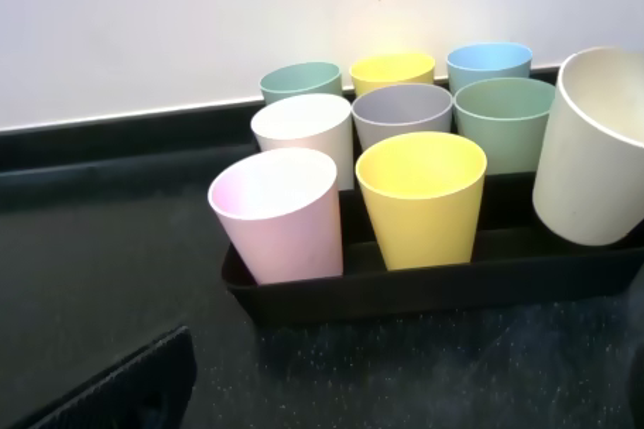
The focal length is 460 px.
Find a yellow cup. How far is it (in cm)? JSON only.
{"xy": [420, 168], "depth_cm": 29.8}
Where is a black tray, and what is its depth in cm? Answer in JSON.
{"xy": [530, 267], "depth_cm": 26.2}
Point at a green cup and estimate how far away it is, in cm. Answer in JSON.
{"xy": [502, 103], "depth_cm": 37.0}
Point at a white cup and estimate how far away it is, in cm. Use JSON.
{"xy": [592, 167], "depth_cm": 20.9}
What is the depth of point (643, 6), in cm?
44.0
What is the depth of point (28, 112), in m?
0.50
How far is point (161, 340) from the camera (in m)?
0.09
